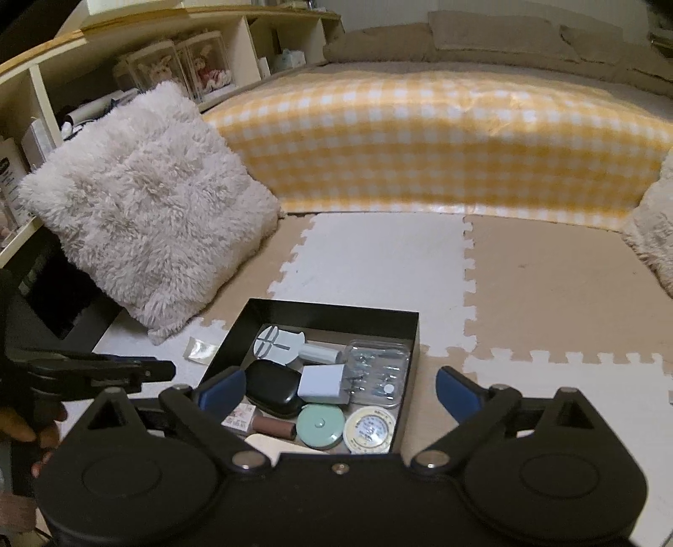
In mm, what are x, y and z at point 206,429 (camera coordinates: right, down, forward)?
(-33, 33, 64)

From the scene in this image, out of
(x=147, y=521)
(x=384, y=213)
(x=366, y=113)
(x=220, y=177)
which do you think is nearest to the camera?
(x=147, y=521)

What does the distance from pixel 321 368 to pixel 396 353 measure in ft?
0.281

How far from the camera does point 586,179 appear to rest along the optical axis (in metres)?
0.374

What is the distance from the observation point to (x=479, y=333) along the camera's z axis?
0.339 metres

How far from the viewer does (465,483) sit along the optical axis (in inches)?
1.83

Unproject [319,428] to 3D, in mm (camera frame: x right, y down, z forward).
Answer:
(-23, 132, 283)

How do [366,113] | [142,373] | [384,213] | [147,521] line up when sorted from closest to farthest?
[147,521]
[142,373]
[366,113]
[384,213]

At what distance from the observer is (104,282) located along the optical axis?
0.353 meters

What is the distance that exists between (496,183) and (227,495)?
0.535m

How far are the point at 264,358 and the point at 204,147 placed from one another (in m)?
0.357

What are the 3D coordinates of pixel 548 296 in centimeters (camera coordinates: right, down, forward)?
(27.2, 0.7, 35.1)

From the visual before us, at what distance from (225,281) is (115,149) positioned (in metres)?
0.290

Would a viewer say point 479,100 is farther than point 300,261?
No

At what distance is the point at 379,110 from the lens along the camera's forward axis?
410 millimetres

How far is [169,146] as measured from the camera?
0.391 metres

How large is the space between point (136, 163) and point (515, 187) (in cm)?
59.1

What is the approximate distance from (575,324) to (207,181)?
56.2 centimetres

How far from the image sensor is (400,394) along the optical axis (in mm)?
302

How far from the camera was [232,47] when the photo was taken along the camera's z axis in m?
0.704

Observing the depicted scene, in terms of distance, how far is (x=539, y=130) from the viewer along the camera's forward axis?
0.344 metres

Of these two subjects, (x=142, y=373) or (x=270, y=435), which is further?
(x=270, y=435)

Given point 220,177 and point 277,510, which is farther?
point 220,177
